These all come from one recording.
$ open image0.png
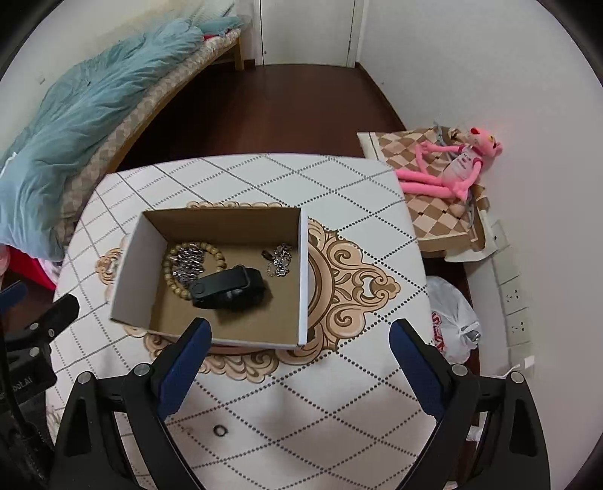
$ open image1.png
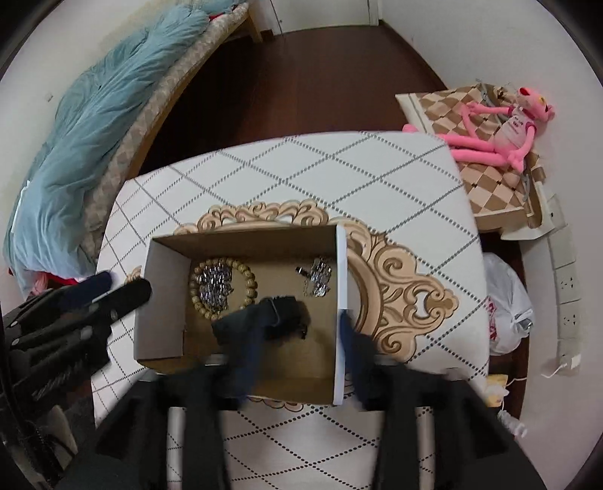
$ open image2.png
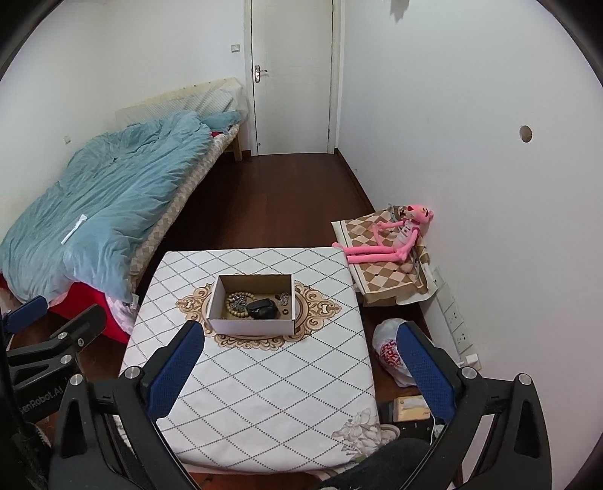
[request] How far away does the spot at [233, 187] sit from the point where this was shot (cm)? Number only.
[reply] 187.8
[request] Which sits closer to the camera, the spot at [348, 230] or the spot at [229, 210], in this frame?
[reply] spot at [348, 230]
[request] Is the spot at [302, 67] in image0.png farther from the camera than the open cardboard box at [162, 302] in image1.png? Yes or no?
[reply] Yes.
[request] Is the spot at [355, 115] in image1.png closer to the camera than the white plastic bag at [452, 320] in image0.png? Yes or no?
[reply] No.
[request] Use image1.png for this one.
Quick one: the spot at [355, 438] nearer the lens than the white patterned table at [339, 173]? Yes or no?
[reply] Yes.
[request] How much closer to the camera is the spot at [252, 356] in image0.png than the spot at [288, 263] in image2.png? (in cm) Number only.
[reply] 43.0
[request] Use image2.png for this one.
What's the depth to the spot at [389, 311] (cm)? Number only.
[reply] 98.4
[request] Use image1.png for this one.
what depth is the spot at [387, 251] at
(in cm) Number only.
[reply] 21.2
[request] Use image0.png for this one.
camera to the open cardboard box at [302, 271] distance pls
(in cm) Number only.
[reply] 17.8
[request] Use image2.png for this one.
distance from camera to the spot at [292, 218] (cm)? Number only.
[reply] 154.3
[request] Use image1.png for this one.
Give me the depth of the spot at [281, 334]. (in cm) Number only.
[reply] 20.1
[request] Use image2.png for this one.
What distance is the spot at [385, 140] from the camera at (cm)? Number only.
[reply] 117.2
